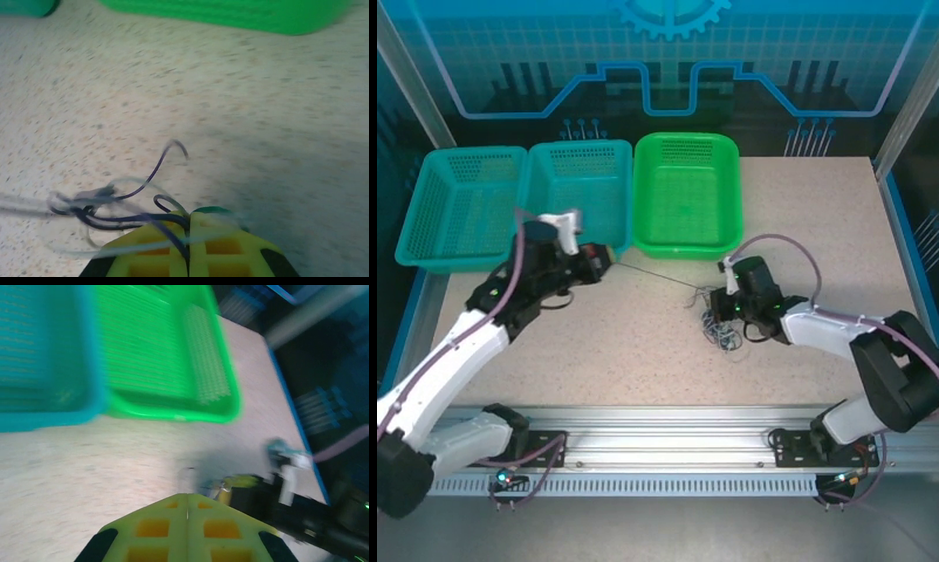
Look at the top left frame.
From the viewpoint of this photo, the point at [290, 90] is 13.8 cm away.
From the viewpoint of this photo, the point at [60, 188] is 17.1 cm away.
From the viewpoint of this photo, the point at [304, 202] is 12.1 cm away.
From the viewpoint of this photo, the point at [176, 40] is 17.3 cm away.
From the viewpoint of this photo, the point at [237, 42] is 15.7 cm away.
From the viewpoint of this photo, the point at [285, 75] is 14.2 cm away.
